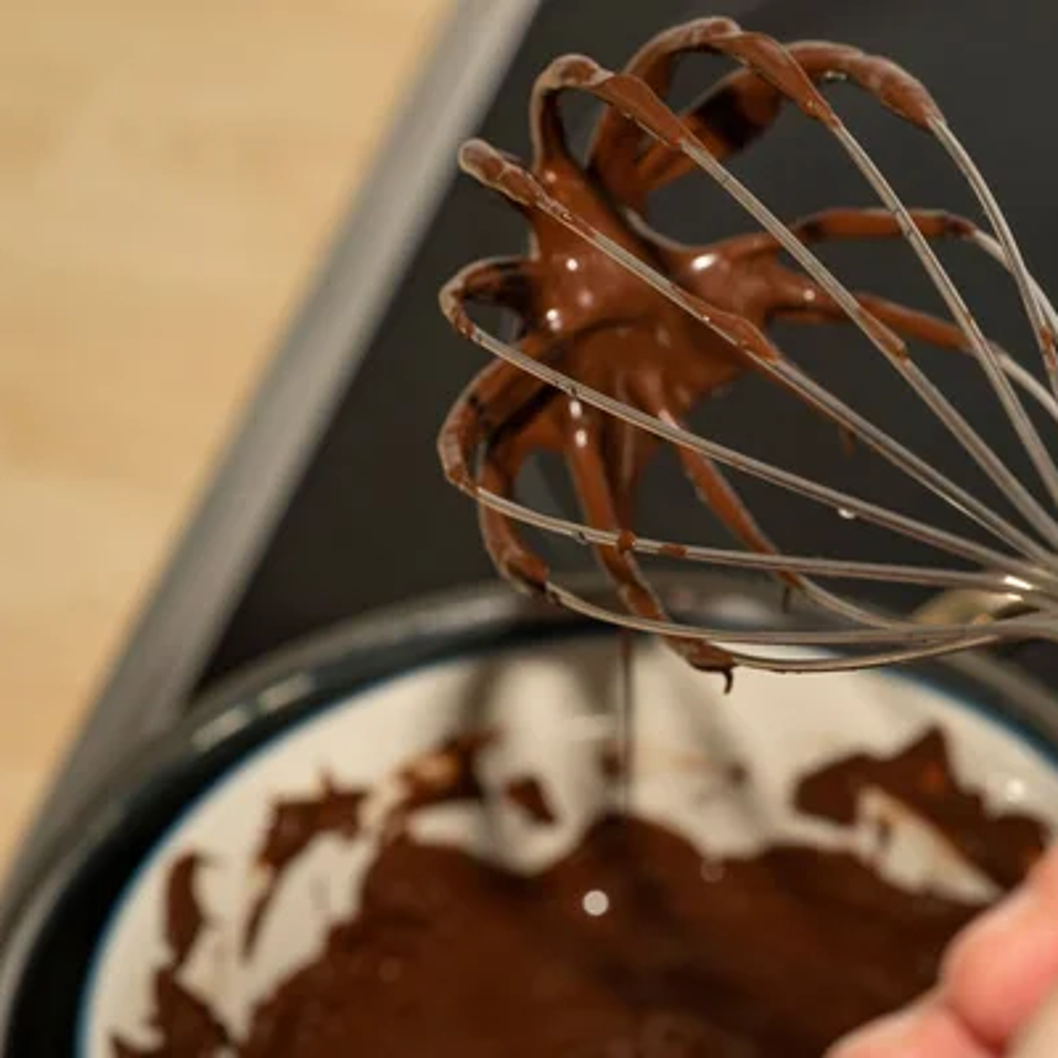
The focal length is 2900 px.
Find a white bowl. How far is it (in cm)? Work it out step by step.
Location: (569, 771)
Endpoints: (125, 890), (1006, 723)
Apparent size = sqrt((1006 - 125)^2 + (890 - 723)^2) = 897 px
Physical size: about 16.0 cm
Distance = focal length * physical size / apparent size = 2900 * 16.0 / 897 = 51.7 cm
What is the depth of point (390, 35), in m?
0.658
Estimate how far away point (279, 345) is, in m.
0.594
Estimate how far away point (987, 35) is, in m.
0.645
